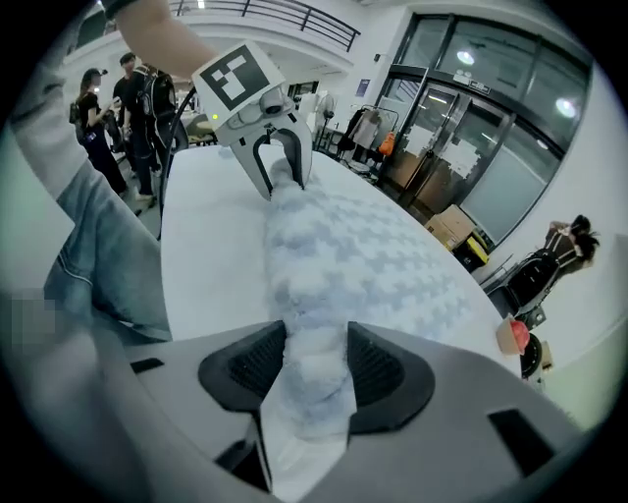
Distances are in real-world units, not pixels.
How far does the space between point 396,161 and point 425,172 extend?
663mm

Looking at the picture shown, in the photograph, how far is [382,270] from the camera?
0.193 metres

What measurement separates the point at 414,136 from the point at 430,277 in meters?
3.377

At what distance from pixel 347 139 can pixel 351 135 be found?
213mm

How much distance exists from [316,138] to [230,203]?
424.3 centimetres

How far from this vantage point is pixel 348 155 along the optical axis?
11.011ft

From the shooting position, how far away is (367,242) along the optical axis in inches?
8.93

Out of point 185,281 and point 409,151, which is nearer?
point 185,281

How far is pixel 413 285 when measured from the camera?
184 mm

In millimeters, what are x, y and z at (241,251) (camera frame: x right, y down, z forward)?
(-87, 2, 162)

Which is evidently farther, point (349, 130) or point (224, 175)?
point (349, 130)

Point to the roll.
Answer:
(314, 266)

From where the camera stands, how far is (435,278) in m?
0.212

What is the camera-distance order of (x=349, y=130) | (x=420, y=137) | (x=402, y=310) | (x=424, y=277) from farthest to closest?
(x=349, y=130)
(x=420, y=137)
(x=424, y=277)
(x=402, y=310)

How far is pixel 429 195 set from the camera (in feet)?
7.330

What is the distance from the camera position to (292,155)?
200mm

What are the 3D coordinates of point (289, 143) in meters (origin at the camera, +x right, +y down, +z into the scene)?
(-0.039, -0.155, 0.188)

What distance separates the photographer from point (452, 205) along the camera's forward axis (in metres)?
1.709
